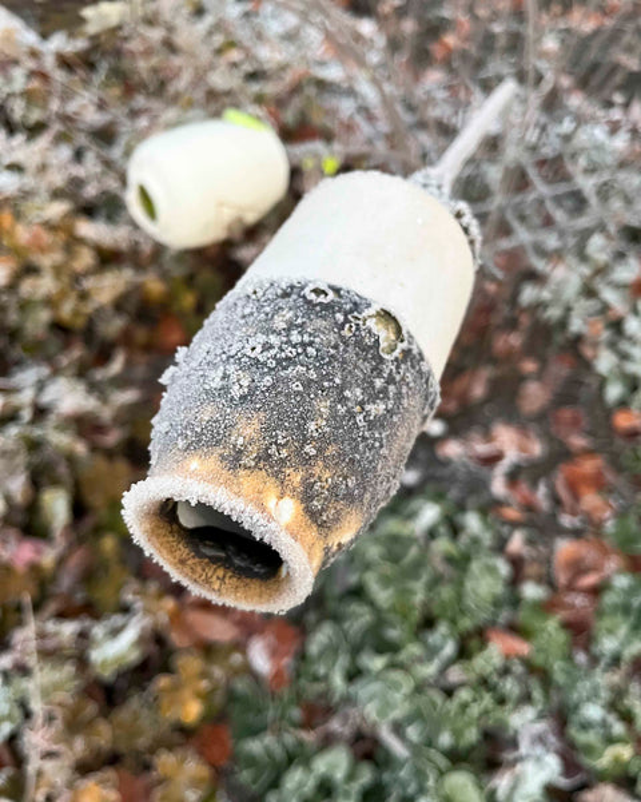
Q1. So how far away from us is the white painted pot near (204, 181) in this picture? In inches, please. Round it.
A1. About 21 in from the camera.

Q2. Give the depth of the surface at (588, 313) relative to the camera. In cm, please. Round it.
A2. About 67 cm from the camera.

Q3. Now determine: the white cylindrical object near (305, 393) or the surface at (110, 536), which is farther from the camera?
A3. It would be the surface at (110, 536).

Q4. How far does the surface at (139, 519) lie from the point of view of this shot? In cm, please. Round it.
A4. About 34 cm.

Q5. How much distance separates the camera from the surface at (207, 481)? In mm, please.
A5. 318 mm from the camera.

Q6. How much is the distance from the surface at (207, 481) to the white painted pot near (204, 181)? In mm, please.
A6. Roughly 260 mm in a straight line.

